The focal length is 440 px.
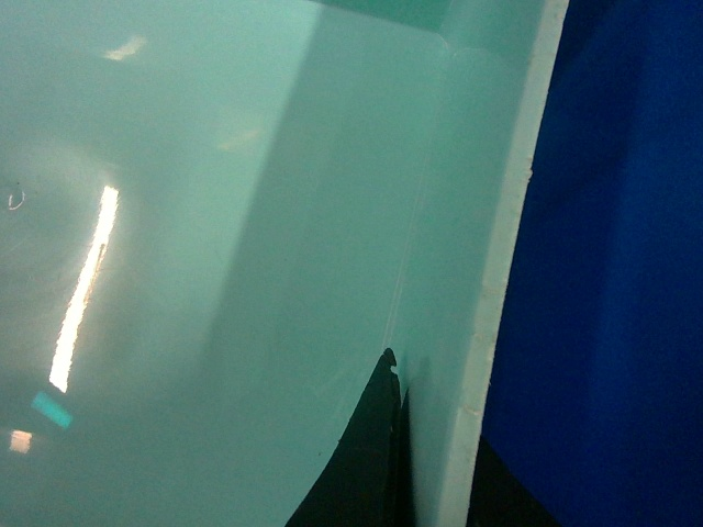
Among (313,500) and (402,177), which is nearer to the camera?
(313,500)

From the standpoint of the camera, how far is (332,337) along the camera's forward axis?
0.500ft

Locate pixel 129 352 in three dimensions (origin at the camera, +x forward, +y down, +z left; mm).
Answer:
(149, 28, 78)

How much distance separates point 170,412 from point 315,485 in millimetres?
101

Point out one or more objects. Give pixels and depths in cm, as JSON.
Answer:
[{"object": "box", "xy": [503, 220], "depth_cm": 6.5}]

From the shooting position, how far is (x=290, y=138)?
165 mm

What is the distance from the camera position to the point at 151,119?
6.47 inches

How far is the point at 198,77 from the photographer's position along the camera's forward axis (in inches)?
6.58

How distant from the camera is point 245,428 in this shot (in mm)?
146

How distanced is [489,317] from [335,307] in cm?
9.5

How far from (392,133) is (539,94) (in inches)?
4.15

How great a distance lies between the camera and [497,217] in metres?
0.066

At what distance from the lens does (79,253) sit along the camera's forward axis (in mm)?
155

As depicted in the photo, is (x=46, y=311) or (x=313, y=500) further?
(x=46, y=311)

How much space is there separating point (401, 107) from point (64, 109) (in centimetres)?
12.8

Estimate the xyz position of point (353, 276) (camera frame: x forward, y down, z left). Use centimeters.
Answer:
(15.8, 0.1, 0.2)

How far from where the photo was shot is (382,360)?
0.299ft
